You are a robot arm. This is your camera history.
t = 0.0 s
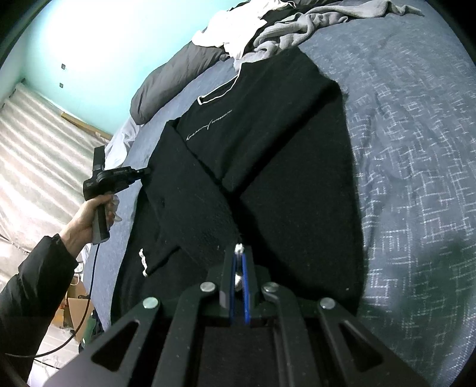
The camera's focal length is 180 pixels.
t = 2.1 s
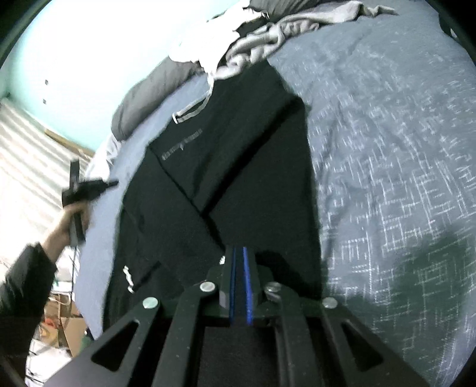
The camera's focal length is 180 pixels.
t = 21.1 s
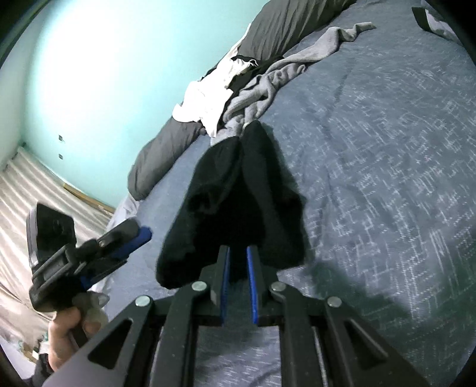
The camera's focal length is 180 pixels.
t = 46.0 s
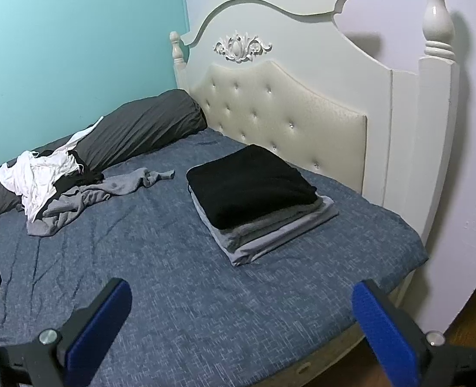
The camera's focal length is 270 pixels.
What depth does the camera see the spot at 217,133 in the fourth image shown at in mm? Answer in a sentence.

The spot at 217,133 in the fourth image shown is at a depth of 1201mm.

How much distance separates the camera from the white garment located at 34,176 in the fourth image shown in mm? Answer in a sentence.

Along the camera's viewing axis, the white garment located at 34,176 in the fourth image shown is 913mm out.

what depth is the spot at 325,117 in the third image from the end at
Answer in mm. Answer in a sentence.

Seen from the camera, the spot at 325,117 in the third image from the end lies at a depth of 169mm.

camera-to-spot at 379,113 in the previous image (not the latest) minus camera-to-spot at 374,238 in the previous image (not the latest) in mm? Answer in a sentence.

The additional distance from the camera to the spot at 379,113 in the previous image (not the latest), beyond the spot at 374,238 in the previous image (not the latest), is 31mm.

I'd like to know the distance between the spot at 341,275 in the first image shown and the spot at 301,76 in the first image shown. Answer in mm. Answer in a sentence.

The spot at 301,76 in the first image shown lies at a distance from the spot at 341,275 in the first image shown of about 204mm.

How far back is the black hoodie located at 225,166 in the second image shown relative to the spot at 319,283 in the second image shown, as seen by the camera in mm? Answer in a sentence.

The depth offset of the black hoodie located at 225,166 in the second image shown relative to the spot at 319,283 in the second image shown is 96mm.

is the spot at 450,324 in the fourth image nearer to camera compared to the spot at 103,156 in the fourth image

yep

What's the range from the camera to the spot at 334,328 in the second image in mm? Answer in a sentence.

The depth of the spot at 334,328 in the second image is 49mm.

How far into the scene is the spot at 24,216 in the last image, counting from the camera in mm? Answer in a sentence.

The camera is separated from the spot at 24,216 in the last image by 864mm.

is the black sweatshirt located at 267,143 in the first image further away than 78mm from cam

yep

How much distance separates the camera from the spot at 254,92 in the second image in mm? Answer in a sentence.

The camera depth at the spot at 254,92 in the second image is 235mm.

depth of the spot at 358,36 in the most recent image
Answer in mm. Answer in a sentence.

Measured from the camera, the spot at 358,36 in the most recent image is 541mm away.

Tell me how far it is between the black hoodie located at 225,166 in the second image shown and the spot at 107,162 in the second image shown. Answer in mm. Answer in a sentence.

Going straight from the black hoodie located at 225,166 in the second image shown to the spot at 107,162 in the second image shown covers 1300mm.

